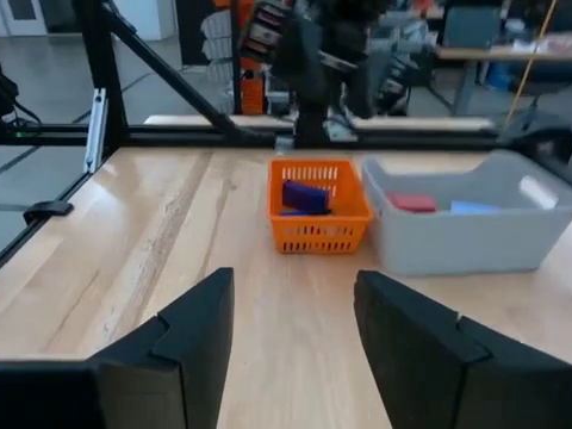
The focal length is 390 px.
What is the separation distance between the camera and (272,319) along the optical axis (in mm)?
352

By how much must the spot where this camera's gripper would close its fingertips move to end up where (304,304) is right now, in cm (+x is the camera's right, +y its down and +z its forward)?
(1.5, 6.7, 26.1)

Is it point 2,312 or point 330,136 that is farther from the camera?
point 330,136

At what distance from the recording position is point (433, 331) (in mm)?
69

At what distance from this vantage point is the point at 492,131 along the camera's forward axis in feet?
2.332

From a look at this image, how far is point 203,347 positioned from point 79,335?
0.318m

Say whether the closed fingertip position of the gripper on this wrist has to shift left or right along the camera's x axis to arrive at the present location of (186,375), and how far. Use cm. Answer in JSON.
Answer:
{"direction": "left", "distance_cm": 1.8}

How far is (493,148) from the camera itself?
684mm

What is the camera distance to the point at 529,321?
36.2 cm

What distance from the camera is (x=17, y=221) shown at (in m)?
1.874

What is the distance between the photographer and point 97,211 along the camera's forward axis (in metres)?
0.498

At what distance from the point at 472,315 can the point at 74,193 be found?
0.523 metres

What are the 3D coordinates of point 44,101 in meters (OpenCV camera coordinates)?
(-1.964, -0.919, 2.969)

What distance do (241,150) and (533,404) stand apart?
646 mm

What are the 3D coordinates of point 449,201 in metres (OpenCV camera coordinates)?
(0.214, -0.017, 0.522)

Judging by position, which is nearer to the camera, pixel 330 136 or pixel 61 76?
pixel 330 136

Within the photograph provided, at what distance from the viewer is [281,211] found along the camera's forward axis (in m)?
0.469

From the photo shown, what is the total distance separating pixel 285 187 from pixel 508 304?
26.5cm

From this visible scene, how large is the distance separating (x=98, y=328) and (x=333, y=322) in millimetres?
213

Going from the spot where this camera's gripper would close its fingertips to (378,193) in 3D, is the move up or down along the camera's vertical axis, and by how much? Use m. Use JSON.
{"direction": "up", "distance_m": 0.041}

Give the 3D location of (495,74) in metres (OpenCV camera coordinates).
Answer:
(1.759, -1.184, 3.367)

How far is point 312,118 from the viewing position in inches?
26.07

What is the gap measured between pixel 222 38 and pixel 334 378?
2456 millimetres

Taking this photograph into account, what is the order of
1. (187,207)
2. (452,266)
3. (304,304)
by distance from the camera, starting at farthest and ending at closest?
(187,207) > (452,266) > (304,304)

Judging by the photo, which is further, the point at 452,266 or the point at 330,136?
the point at 330,136

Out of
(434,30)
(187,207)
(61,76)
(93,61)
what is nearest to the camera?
(187,207)

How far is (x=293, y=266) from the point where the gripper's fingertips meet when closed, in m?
0.310
